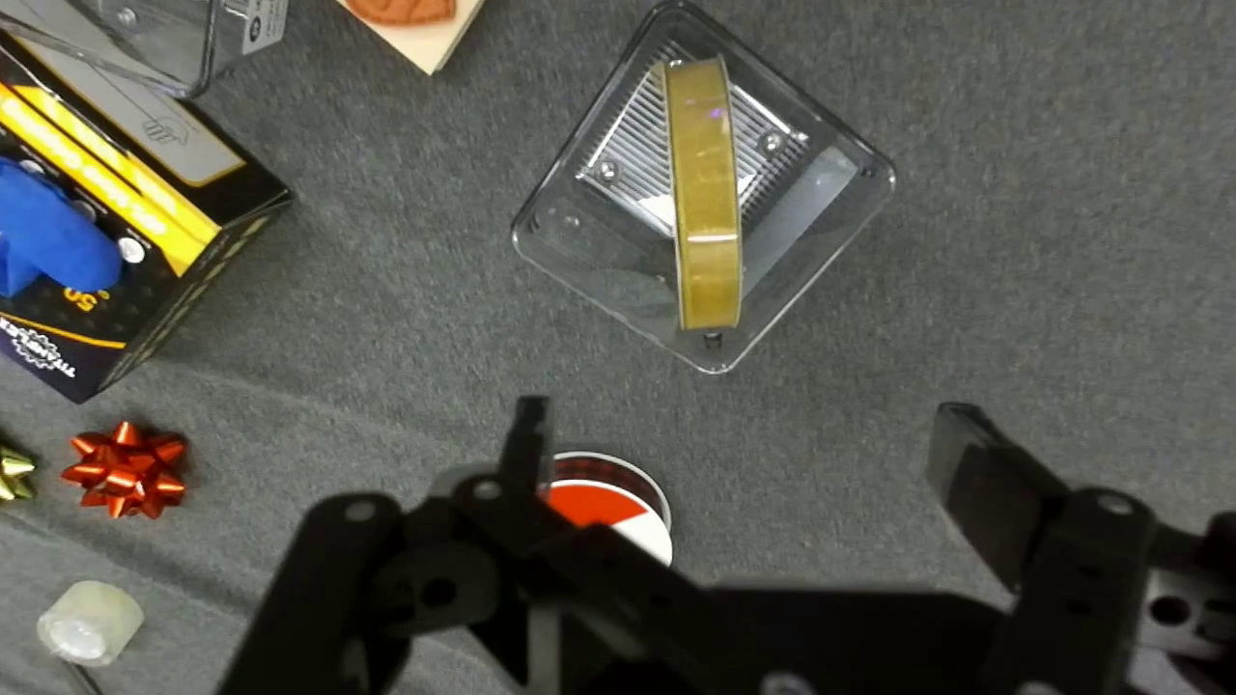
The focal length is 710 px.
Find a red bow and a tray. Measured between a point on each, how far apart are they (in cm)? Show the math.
Red bow: pixel (126, 469), depth ~ 39.6 cm
Tray: pixel (589, 252), depth ~ 33.8 cm
Difference across the image ~ 28.4 cm
Depth difference = 39.6 - 33.8 = 5.8 cm
Total distance = sqrt(difference across the image**2 + depth difference**2) = sqrt(28.4**2 + 5.8**2) = 29.0 cm
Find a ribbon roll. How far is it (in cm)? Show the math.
Position in the image: (708, 194)
Opposite edges: (673, 200), (737, 196)
Span in pixels = sqrt((737 - 673)**2 + (200 - 196)**2) = 64 px
Physical span ~ 1.9 cm
Distance from the camera = focal length * physical span / span in pixels = 710 * 1.9 / 64 = 21.1 cm
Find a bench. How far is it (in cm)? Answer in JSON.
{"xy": [367, 319], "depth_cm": 36.8}
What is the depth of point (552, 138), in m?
0.315
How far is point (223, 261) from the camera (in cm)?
33.7
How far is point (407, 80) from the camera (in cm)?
30.7
